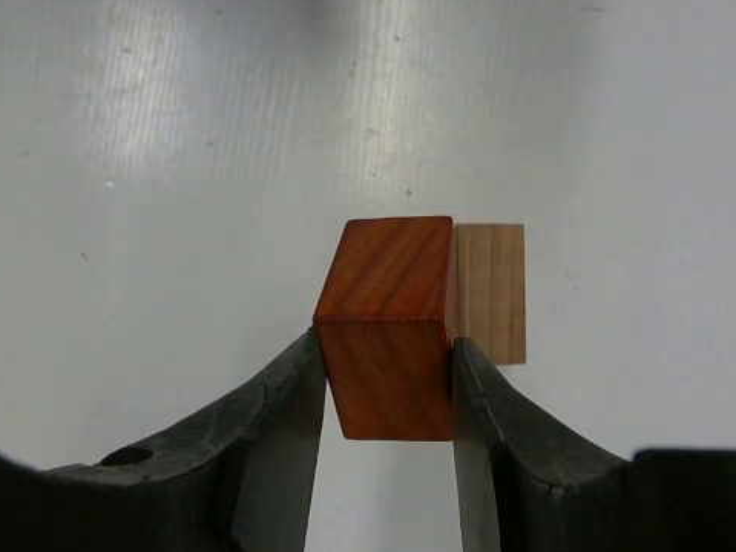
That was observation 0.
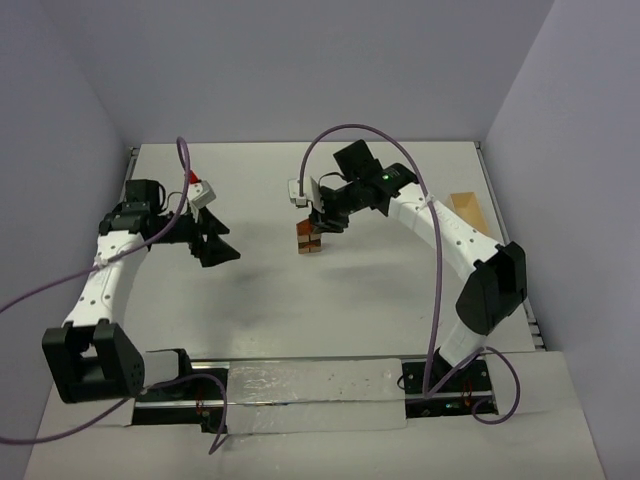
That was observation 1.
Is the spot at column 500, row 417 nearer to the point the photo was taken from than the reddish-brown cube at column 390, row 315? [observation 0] Yep.
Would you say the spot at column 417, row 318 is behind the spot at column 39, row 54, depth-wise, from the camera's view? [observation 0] Nope.
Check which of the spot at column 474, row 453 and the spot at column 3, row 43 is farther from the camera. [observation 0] spot at column 3, row 43
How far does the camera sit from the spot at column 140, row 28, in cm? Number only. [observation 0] 32.5
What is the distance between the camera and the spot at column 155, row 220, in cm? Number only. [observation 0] 33.0
